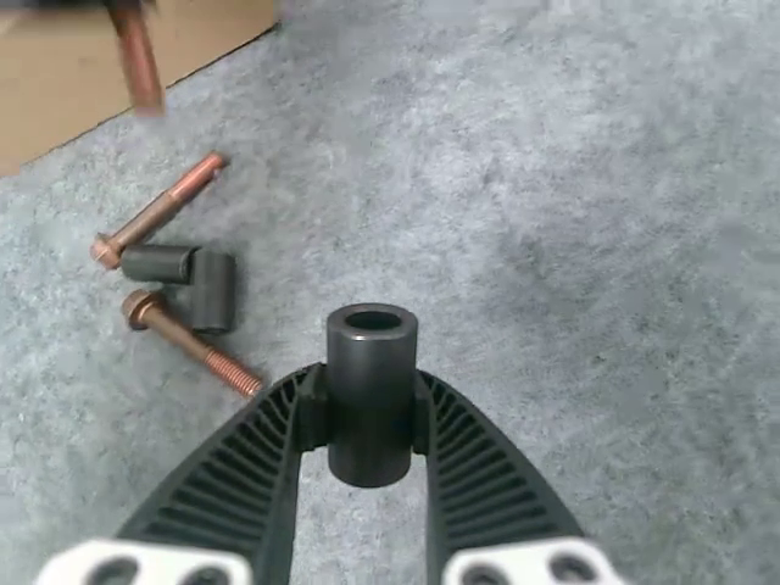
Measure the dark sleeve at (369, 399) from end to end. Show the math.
Actual span ~ 4.1 cm
Edges: (368, 487), (372, 304)
Apparent span = sqrt((372 - 368)**2 + (487 - 304)**2) = 183 px
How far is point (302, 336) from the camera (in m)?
0.233
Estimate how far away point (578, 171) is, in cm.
22.0
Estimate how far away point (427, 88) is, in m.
0.247
